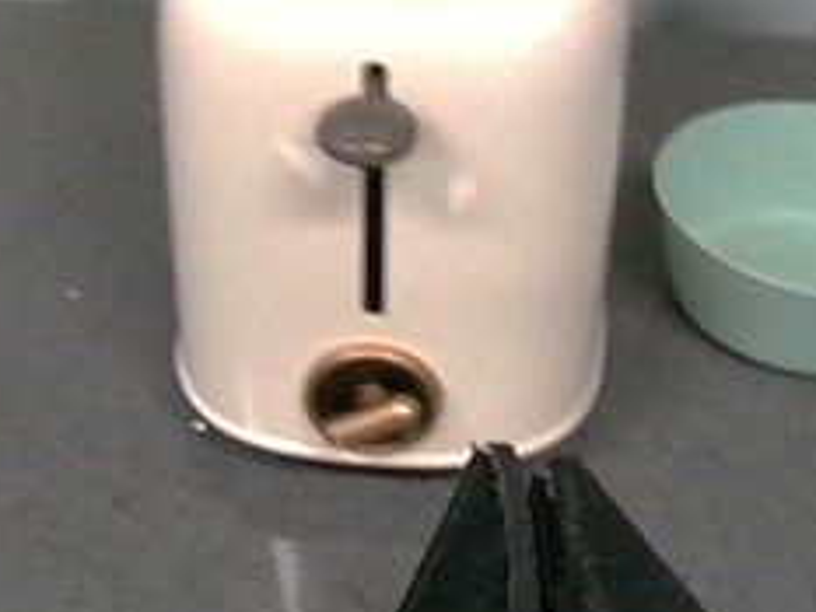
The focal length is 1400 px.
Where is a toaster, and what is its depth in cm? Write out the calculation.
Pixel: (397, 92)
Edge pixels: (162, 110), (621, 110)
Apparent span = 621 - 162 = 459 px
Real span: about 12.1 cm
Distance = focal length * real span / apparent span = 1400 * 12.1 / 459 = 36.9 cm
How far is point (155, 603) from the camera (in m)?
0.390
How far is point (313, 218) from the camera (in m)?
0.365
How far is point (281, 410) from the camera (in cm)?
40.4
